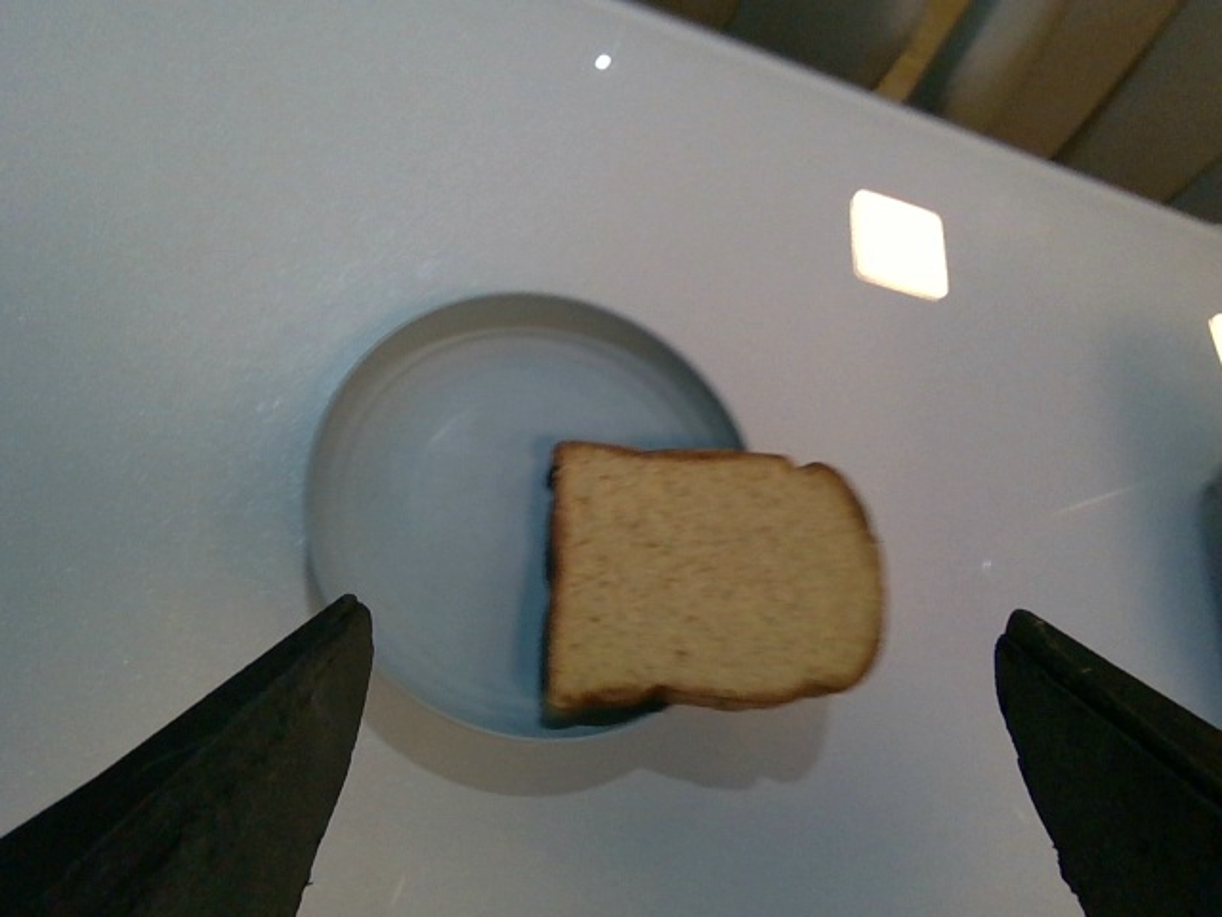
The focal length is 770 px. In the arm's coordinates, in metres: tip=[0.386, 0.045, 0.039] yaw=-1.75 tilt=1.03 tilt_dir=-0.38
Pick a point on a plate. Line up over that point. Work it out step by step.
Plate: at (430, 490)
Spot straight below the gripper: (438, 775)
Error right in the picture ≈ -0.017 m
Error up in the picture ≈ 0.114 m
Picture right, in the arm's axes = (cos(yaw), sin(yaw)) = (cos(-1.75), sin(-1.75)) = (-0.178, -0.984)
Picture up, in the arm's axes = (-sin(yaw), cos(yaw)) = (0.984, -0.178)
Move = error right × picture right + error up × picture up = -0.017 × (-0.178, -0.984) + 0.114 × (0.984, -0.178) = (0.115, -0.004) m
Goal = tip + move = (0.386, 0.045) + (0.115, -0.004) = (0.501, 0.041) m
Length of the move = √(0.115² + (-0.004)²) = 0.115 m
Lined up to begin with (within 0.02 m)? 0.115 ≥ 0.02, so no
